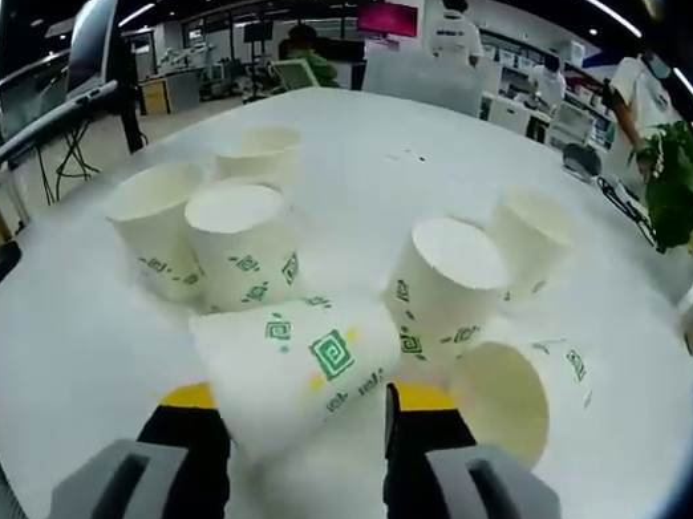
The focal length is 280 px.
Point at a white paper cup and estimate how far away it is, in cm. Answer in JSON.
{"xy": [242, 236], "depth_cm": 12.4}
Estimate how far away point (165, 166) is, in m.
0.18
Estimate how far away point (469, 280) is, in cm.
10.2
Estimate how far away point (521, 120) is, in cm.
167.6
